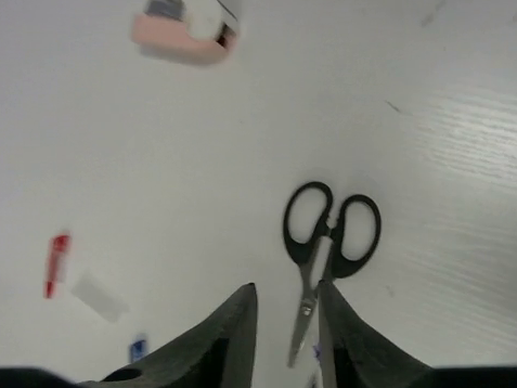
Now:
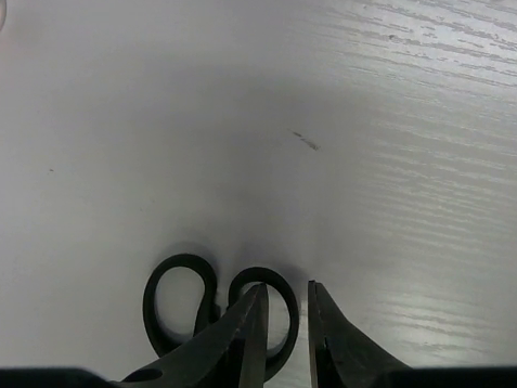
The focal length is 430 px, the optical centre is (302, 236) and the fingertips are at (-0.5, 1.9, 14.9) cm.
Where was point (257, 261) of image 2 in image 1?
[358, 189]
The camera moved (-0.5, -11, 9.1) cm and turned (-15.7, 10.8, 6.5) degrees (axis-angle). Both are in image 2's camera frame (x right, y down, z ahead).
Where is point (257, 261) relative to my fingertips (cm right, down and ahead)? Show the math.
In image 1: (358, 189)
Lens distortion: small
Corrected for the turn = (358, 189) rotated by (15.7, -10.8, -6.5) degrees = (264, 61)
Shift in y = 61 - 261 = -200 px
Pixels from centre = 61 - 236 = -175 px
Depth = (focal length · move down - pixels from centre · move ahead) / shift = (430 · (-11) - (-175) · 9.1) / (-200) = (-4730 - (-1592.5)) / (-200) = -3137.5 / (-200) = 15.7 cm
Right of the camera = (x - centre x) · depth / focal length = (257 - 302) · 15.7 / 430 = -1.6 cm
Down from the camera = (y - centre y) · depth / focal length = (261 - 236) · 15.7 / 430 = 0.9 cm
From the fingertips = (right, down, depth) - fingertips = (-1.6, 0.9, 15.7) - (-0.5, 1.9, 14.9) = (-1.1, -1.0, 0.8) cm
Between the fingers? maybe
